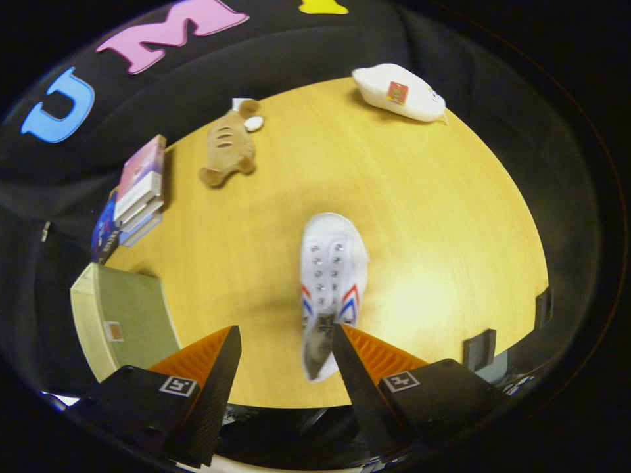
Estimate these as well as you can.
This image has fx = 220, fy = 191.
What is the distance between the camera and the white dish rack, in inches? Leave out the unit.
No white dish rack in this image.
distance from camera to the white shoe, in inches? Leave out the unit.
9.9
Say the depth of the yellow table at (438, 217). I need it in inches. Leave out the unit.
11.2
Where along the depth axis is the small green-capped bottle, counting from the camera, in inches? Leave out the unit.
Not in frame.
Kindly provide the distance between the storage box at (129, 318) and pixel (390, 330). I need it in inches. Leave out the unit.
16.6
